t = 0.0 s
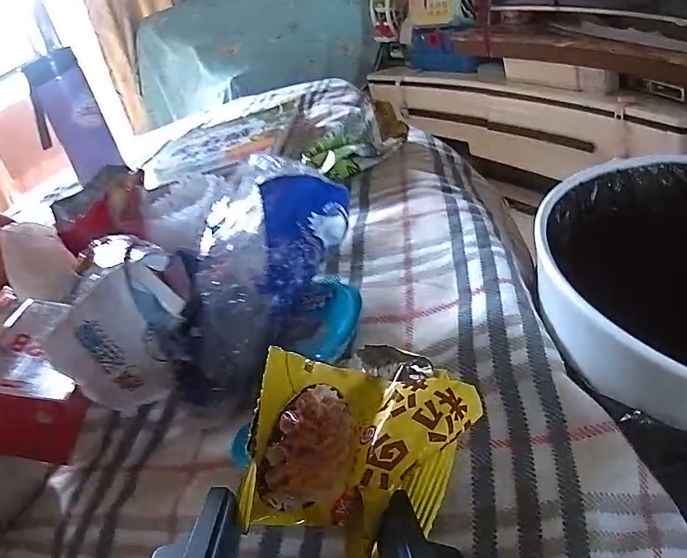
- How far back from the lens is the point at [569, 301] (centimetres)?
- It's 14.6 cm away.
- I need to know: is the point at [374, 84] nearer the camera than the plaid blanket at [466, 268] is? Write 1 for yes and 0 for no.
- 0
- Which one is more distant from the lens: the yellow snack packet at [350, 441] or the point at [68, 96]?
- The point at [68, 96], I'd say.
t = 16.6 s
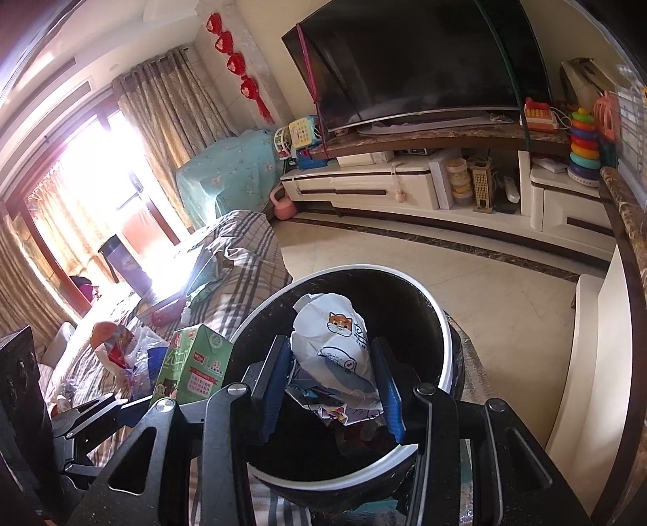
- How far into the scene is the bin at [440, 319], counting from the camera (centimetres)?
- Roughly 15.5 cm from the viewpoint.
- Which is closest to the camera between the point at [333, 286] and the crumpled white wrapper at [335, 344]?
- That's the crumpled white wrapper at [335, 344].
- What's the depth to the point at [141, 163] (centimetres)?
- It's about 177.4 cm away.
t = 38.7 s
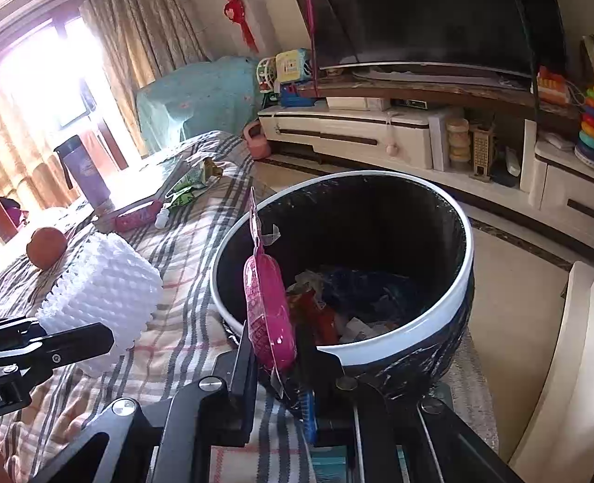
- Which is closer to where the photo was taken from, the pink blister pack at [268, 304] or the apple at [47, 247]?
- The pink blister pack, I think.
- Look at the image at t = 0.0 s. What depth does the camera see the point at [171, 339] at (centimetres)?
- The point at [171, 339] sits about 16.7 cm away.
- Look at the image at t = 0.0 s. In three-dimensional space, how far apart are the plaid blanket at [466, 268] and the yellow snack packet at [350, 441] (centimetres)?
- Somewhere around 12.0 cm.
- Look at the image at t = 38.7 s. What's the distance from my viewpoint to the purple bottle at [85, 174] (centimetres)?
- Maybe 51.0 cm.
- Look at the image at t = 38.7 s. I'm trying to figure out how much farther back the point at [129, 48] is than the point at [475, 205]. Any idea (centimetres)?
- Roughly 81.7 cm.
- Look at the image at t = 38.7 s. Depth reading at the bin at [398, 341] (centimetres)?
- The bin at [398, 341] sits about 13.3 cm away.
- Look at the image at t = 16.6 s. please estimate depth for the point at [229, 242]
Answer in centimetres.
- Approximately 51.3 cm.
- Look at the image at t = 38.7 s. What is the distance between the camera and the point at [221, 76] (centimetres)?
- Maybe 166.5 cm.
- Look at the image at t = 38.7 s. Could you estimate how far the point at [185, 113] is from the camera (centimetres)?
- 161.9 cm or so.
